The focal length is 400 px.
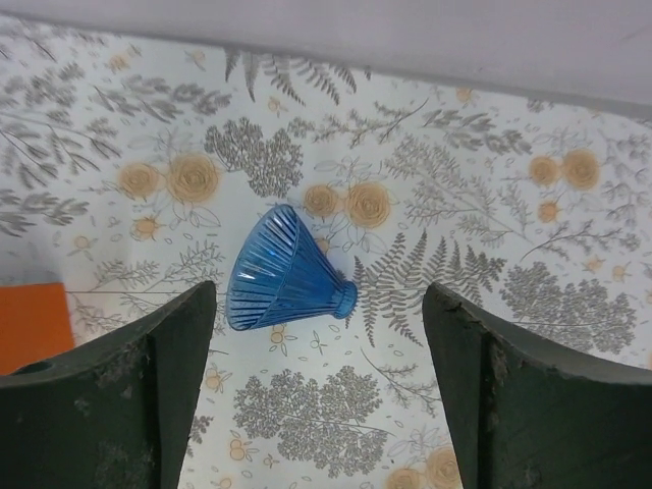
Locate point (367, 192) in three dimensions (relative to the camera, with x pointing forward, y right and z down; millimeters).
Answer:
(346, 37, -47)

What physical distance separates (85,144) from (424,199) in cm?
28.4

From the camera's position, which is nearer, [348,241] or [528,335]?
[528,335]

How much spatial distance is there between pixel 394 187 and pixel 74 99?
0.888 ft

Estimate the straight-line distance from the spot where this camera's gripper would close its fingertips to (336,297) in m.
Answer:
0.152

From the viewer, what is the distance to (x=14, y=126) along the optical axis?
1.003 feet

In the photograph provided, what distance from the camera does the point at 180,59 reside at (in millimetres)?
329

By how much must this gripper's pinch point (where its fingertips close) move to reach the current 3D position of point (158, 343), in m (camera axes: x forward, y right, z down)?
(-0.052, -0.038, 0.006)

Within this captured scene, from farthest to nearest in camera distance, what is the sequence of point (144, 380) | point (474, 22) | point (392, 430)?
point (392, 430), point (474, 22), point (144, 380)

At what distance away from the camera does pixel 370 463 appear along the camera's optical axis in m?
0.331

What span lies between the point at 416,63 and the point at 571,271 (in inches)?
9.46

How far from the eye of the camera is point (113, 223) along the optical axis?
12.29 inches

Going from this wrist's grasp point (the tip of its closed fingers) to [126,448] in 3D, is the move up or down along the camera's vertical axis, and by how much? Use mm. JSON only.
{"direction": "down", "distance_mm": 25}

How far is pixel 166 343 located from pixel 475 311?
84 millimetres

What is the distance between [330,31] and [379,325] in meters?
0.244

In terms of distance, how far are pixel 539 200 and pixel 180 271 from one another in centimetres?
32.7

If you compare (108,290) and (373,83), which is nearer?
(108,290)

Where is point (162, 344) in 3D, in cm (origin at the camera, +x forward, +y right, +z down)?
(10.0, -4.1, 2.5)

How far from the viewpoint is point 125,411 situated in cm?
8.2

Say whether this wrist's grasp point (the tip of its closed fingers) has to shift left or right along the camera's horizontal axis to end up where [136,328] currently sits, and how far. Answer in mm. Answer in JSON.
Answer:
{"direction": "left", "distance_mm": 46}

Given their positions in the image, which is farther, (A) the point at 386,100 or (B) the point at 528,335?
(A) the point at 386,100

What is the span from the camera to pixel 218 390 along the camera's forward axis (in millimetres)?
316

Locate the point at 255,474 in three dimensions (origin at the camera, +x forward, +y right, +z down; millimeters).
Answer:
(316, -55, 182)

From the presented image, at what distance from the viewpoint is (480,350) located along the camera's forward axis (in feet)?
0.321

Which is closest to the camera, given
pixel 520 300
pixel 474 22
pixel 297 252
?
pixel 297 252

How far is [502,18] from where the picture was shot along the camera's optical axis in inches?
11.42

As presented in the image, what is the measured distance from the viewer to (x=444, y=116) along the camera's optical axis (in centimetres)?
36.3
